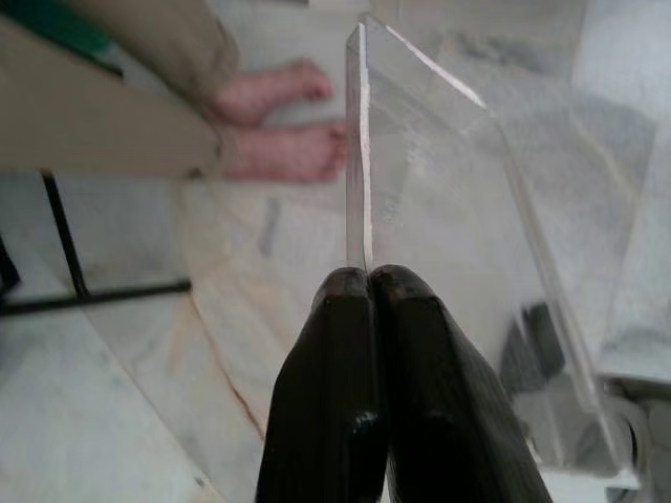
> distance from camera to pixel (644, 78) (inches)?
23.8 inches
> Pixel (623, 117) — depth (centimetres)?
60.4 centimetres
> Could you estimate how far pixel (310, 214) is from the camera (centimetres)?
67.4 centimetres
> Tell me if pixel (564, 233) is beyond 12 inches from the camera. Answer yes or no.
yes
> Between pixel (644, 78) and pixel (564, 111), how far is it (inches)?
4.7 inches
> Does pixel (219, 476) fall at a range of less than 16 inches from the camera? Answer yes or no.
no
